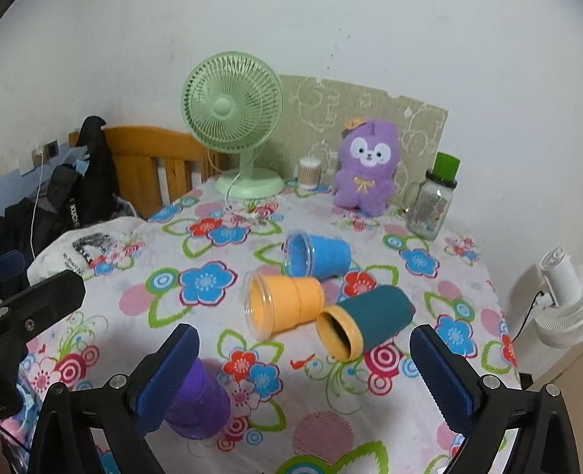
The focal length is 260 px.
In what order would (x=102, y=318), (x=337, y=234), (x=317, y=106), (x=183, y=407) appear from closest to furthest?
(x=183, y=407) < (x=102, y=318) < (x=337, y=234) < (x=317, y=106)

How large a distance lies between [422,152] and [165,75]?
79.4 centimetres

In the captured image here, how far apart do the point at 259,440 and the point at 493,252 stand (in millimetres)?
765

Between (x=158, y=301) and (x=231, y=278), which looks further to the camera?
(x=231, y=278)

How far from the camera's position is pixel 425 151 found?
0.544 metres

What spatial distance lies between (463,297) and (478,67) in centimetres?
53.0

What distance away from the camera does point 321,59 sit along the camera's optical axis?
1.671 ft

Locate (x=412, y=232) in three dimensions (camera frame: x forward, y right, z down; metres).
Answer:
(0.522, 0.265, -0.012)

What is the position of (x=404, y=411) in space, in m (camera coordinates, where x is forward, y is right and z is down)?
(0.205, 0.118, 0.184)

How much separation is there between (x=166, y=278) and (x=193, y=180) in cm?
53.5

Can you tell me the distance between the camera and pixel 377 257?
17.13 inches

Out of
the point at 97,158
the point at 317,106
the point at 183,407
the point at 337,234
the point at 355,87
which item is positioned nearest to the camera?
the point at 183,407

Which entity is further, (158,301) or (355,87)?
(355,87)

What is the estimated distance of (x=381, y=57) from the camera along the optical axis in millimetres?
462

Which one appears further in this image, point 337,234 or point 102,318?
point 337,234

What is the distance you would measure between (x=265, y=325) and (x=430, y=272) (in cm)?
32.1

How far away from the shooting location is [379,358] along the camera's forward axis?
0.265m

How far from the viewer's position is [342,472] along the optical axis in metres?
0.153

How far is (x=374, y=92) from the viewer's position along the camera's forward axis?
1.692 ft

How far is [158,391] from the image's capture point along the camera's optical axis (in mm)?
66

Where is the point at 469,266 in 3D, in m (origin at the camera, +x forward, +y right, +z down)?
(0.437, 0.370, 0.055)

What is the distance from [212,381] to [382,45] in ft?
2.237

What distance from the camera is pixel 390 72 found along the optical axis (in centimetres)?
47.6
